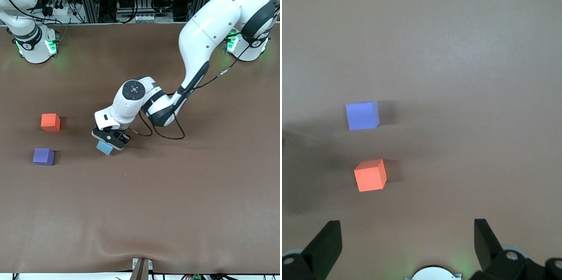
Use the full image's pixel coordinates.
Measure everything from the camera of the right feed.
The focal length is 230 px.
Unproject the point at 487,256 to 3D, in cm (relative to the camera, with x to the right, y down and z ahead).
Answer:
(3.4, 6.1, 11.7)

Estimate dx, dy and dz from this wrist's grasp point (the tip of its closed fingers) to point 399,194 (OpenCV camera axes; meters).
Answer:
(-0.054, 0.095, 0.480)

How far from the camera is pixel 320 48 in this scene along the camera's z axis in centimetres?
53.9

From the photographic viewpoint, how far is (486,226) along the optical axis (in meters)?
0.133

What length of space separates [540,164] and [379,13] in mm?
558

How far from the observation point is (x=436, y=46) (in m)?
0.531

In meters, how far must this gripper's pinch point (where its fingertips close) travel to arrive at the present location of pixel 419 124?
0.433

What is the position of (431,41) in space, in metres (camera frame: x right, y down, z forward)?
(0.022, -0.232, 0.528)

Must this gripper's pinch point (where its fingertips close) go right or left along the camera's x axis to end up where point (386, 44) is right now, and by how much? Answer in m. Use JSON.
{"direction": "left", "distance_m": 0.075}

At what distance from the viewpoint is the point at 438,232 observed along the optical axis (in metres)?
0.675

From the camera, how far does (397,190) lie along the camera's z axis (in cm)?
64.0

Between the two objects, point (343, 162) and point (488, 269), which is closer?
point (488, 269)

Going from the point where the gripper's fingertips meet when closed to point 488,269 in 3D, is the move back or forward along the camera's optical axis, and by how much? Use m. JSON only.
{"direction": "back", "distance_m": 0.069}

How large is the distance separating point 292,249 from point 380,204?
331mm

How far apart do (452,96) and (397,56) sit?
164 mm

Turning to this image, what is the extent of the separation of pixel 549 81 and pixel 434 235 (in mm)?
528

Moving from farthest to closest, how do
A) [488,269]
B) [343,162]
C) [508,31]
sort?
[343,162]
[508,31]
[488,269]

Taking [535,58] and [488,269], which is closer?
[488,269]

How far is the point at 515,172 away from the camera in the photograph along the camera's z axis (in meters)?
0.614

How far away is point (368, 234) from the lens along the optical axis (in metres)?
0.684

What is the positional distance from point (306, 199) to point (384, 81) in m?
0.414

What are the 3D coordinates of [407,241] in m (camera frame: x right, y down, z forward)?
(-0.044, 0.310, 0.686)

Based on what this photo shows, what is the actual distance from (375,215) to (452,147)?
0.305 m

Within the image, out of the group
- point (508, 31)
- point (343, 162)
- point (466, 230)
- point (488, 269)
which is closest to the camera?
point (488, 269)

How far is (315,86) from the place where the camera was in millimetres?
565

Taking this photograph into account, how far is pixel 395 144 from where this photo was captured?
60.2 centimetres
